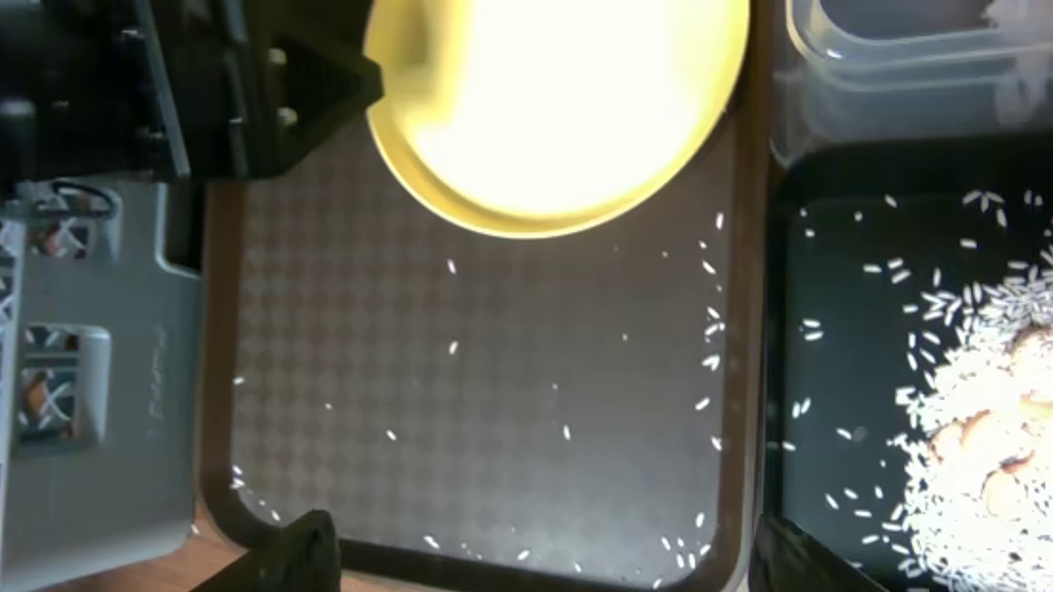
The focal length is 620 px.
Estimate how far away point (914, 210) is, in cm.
24.9
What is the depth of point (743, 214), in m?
0.267
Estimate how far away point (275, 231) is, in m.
0.349
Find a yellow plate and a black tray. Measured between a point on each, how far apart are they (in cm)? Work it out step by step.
Yellow plate: at (549, 107), depth ≈ 29.8 cm
Black tray: at (844, 370), depth ≈ 25.6 cm
Offset across the image ≈ 17.5 cm
Depth offset = 29.8 − 25.6 = 4.2 cm
Distance = √(offset across the image² + depth offset²) = √(17.5² + 4.2²) = 18.0 cm
